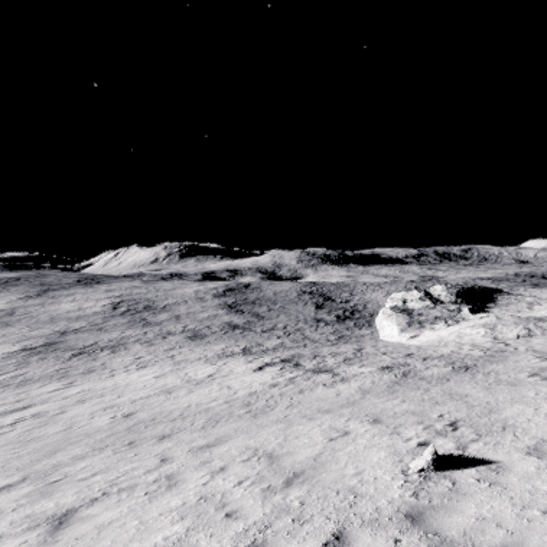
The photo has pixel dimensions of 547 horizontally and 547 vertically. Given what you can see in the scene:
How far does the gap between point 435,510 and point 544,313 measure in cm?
3919

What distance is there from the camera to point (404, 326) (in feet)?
144

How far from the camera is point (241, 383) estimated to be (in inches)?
880

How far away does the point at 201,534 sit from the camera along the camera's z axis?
6.90 m

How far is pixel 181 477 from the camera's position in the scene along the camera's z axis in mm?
9698

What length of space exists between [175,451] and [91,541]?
4551 mm

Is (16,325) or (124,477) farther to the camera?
(16,325)

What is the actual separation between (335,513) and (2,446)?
13.0 m

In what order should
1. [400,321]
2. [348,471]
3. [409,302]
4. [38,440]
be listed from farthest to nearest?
[409,302] > [400,321] > [38,440] > [348,471]

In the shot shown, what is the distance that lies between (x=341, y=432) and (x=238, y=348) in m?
31.8

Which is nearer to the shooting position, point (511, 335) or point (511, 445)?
point (511, 445)

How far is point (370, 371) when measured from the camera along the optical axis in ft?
68.9

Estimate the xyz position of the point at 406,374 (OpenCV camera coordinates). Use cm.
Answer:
(527, 406, 1868)

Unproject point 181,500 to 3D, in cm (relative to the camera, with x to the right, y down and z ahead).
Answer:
(-166, 407, 841)

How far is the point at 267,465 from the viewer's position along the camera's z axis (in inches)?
378

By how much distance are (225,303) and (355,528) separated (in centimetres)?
7266

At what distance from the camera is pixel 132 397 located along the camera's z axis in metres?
22.2

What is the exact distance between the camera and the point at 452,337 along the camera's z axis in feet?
111

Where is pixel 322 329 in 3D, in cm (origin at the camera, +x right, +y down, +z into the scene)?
(581, 684, 5551)

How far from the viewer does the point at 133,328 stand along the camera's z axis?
60561mm

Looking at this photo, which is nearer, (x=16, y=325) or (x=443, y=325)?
(x=443, y=325)

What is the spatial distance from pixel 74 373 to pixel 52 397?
10.7 metres

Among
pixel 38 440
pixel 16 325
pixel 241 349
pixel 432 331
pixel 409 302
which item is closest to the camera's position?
pixel 38 440
